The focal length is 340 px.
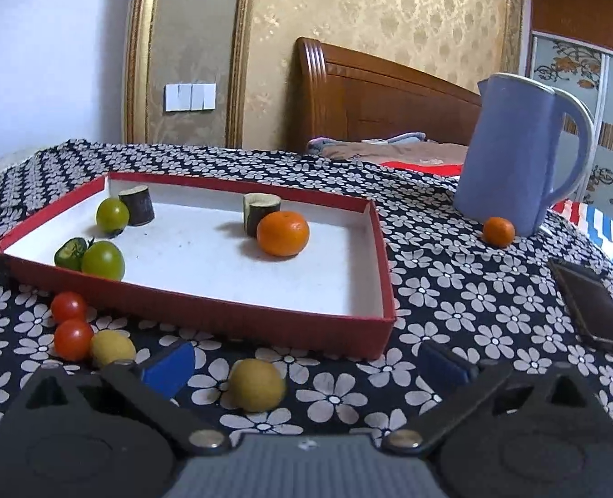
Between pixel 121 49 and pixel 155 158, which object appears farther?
pixel 121 49

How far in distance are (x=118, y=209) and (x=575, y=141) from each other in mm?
3547

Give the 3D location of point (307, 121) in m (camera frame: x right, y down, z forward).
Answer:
(0.004, -0.479, 1.209)

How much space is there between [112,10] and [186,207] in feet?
3.149

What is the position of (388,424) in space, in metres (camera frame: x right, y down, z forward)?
(0.042, 0.088, 0.151)

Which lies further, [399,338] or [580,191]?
[580,191]

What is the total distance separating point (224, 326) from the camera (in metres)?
0.195

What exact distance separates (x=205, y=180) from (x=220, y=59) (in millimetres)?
864

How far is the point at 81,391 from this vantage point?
0.066 meters

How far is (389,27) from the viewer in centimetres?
137.2

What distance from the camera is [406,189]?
1.768ft

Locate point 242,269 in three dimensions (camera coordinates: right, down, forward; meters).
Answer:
(-0.051, 0.017, 0.269)

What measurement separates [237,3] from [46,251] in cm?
106.7

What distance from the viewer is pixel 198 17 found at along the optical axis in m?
0.870

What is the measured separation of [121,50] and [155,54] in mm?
139

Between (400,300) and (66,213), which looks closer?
(400,300)

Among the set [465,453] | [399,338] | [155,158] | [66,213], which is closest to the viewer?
[465,453]

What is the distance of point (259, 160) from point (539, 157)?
459 millimetres

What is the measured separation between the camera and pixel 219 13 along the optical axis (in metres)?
0.900

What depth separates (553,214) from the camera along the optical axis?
0.563 meters

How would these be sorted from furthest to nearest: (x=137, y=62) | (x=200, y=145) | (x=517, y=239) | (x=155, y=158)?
(x=200, y=145) > (x=137, y=62) > (x=155, y=158) > (x=517, y=239)

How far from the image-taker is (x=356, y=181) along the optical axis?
1.773 feet

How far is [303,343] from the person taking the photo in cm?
19.5
